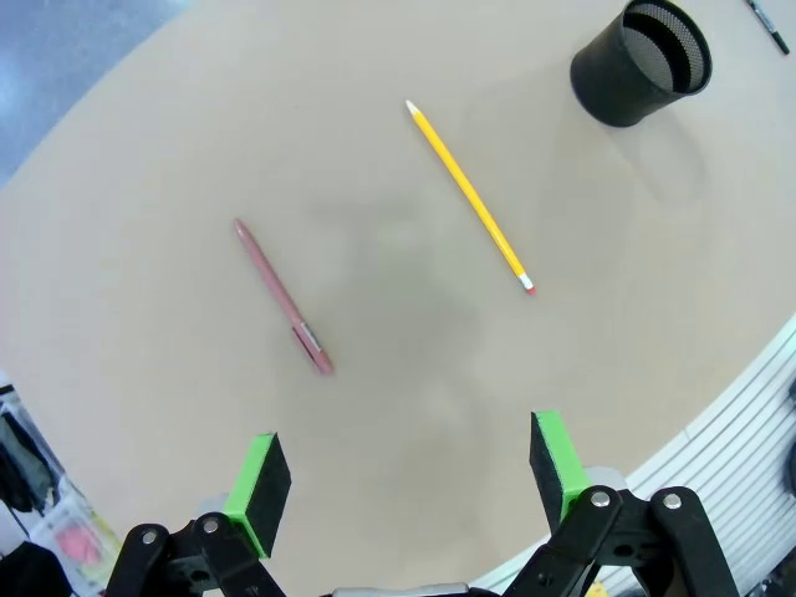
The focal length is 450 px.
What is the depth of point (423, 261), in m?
0.35
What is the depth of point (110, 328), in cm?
35.1
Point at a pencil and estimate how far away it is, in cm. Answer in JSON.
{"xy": [472, 198], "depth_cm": 34.4}
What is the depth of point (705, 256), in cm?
36.0
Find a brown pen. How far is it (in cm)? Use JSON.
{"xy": [284, 300], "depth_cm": 35.1}
